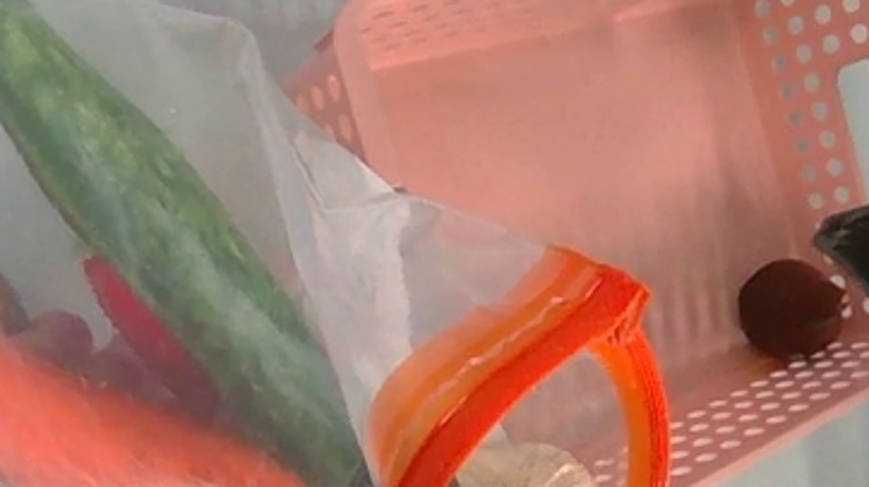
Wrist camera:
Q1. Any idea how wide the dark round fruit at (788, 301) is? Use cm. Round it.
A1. 5

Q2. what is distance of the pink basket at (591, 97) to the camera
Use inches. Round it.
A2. 19

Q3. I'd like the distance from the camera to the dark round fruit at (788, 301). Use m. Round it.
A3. 0.51

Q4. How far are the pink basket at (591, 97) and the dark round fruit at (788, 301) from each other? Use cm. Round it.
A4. 14

